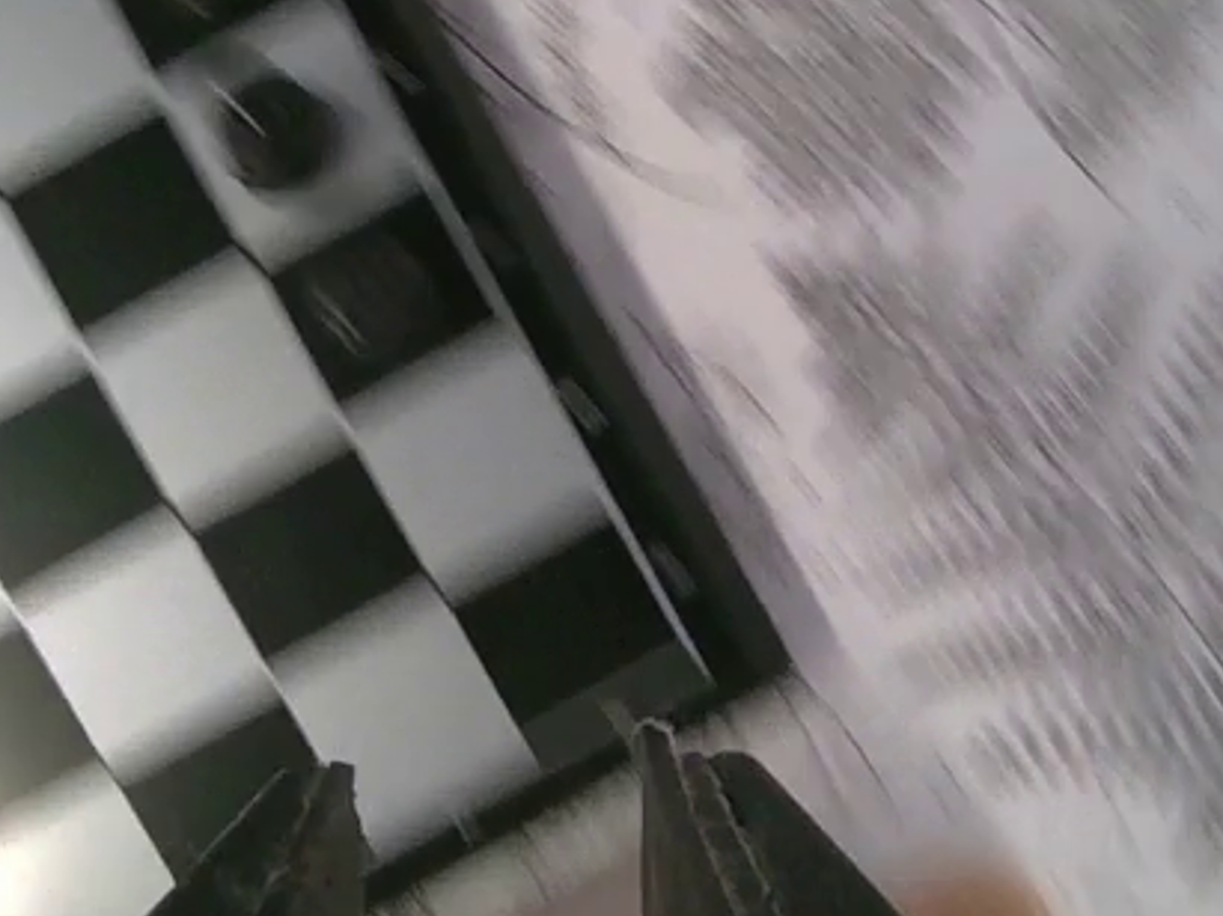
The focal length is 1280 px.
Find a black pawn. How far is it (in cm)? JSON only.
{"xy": [275, 120], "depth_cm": 20.9}
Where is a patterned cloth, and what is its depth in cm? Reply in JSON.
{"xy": [1108, 22], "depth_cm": 23.1}
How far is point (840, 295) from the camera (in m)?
0.231
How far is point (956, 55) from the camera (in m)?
0.231
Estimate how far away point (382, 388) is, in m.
0.212
